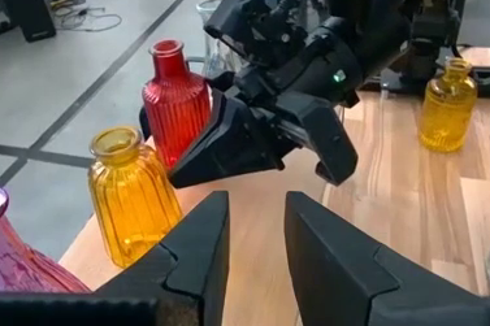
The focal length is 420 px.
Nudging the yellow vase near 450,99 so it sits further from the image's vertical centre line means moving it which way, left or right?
right
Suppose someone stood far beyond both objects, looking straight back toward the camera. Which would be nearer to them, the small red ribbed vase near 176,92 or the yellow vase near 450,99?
the yellow vase
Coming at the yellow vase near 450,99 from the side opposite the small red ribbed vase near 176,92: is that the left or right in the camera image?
right
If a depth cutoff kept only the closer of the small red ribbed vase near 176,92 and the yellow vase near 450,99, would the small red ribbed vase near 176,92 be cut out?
no
